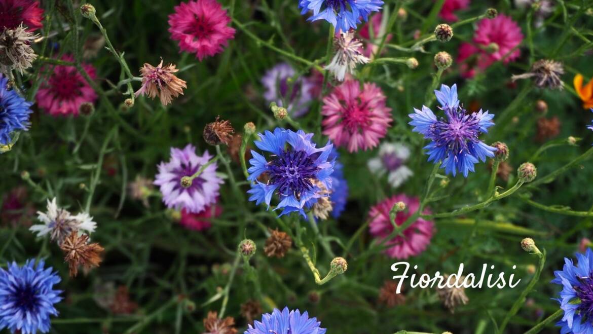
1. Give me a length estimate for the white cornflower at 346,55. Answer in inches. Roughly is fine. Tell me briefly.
Maybe 1 inch.
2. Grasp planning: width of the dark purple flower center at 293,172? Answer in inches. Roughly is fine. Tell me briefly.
The dark purple flower center at 293,172: about 1 inch.
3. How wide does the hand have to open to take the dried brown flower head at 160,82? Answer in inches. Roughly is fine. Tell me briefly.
It's about 1 inch across.
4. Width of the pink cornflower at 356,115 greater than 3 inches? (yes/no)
no
